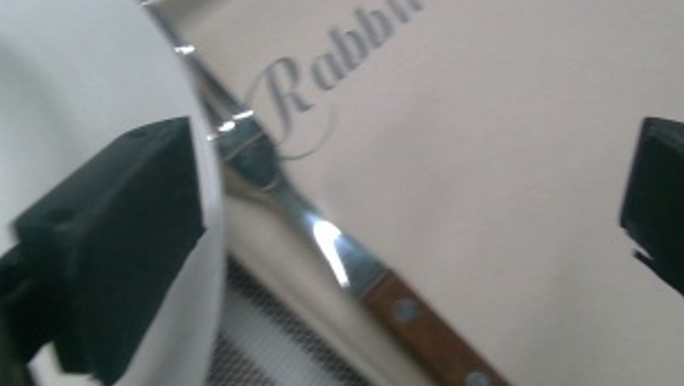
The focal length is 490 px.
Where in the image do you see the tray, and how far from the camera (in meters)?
(581,62), 0.176 meters

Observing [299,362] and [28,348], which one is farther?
[299,362]

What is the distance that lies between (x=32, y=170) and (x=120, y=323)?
0.09 metres

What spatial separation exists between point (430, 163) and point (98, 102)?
9.6cm

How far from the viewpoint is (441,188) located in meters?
0.16

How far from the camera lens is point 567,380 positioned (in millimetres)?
139

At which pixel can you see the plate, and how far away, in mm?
[5, 86], 138 mm

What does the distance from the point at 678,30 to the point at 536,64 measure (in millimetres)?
68

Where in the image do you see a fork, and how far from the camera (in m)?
(348, 256), 0.142 m

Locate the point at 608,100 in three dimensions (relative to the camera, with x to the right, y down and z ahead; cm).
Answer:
(9.8, -3.4, 17.2)

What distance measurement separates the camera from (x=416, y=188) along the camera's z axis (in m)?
0.15

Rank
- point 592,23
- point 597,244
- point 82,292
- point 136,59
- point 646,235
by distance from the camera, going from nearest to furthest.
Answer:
point 82,292 < point 646,235 < point 136,59 < point 597,244 < point 592,23

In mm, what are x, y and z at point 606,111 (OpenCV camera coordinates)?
(96, -30, 170)

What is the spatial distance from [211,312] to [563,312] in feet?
0.34

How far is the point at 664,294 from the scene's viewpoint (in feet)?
0.49

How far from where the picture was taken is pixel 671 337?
0.480 ft

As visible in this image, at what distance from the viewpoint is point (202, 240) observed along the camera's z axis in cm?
11.2

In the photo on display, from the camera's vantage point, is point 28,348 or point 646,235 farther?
point 646,235

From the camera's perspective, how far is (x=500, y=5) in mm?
180

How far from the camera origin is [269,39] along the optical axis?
0.555 feet
